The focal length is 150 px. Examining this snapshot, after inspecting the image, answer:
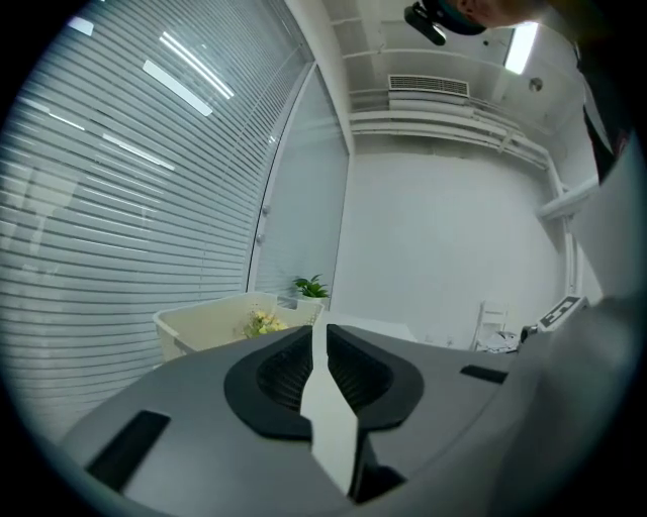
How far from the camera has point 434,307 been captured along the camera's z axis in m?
1.325

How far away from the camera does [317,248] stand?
1.028m

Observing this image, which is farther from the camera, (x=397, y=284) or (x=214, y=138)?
(x=397, y=284)

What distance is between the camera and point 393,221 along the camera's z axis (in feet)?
5.107

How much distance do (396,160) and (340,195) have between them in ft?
3.318

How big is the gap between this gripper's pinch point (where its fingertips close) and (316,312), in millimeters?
361

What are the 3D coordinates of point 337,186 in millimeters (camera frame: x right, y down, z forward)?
(134, -612, 1272)

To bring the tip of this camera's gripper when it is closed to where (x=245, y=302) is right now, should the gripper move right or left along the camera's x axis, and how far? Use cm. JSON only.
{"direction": "left", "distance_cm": 24.0}

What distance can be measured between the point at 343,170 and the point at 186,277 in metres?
1.535

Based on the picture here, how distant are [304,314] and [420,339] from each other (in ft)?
5.127

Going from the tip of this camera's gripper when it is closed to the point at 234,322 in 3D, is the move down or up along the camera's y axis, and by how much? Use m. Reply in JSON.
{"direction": "down", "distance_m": 0.129}

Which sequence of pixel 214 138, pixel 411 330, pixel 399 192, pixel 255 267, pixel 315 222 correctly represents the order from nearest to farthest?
pixel 214 138
pixel 255 267
pixel 315 222
pixel 411 330
pixel 399 192

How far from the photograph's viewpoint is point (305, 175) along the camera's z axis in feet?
2.514

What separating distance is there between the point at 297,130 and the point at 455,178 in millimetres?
1904

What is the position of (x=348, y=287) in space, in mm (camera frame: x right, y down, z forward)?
(282, 342, 1598)

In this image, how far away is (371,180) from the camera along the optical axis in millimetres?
1683

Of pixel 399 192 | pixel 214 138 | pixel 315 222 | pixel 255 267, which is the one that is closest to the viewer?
pixel 214 138

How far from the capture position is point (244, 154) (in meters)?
0.396

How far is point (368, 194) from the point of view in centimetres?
167.5

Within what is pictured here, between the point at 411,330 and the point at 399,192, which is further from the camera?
the point at 399,192

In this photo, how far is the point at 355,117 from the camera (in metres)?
1.346

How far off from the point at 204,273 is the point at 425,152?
2419 millimetres

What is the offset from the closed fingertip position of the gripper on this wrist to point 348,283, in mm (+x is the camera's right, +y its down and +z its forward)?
(274, 246, 1493)

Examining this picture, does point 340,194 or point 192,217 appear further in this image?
point 340,194

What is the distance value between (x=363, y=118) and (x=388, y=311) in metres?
2.139

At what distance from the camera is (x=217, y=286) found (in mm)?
384

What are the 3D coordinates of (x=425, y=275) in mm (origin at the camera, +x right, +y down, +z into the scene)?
(1066, 205, 1395)
